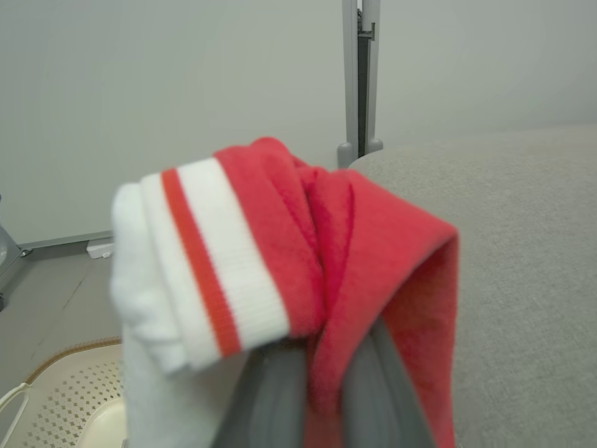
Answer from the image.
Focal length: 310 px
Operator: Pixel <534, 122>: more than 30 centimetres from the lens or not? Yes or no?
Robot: yes
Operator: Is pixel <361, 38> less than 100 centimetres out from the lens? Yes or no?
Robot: yes
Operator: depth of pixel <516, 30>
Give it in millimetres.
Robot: 607 millimetres
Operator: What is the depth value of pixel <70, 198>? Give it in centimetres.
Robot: 79.1 centimetres
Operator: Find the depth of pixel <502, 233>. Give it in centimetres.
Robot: 26.6 centimetres
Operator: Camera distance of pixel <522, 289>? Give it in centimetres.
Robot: 21.7 centimetres
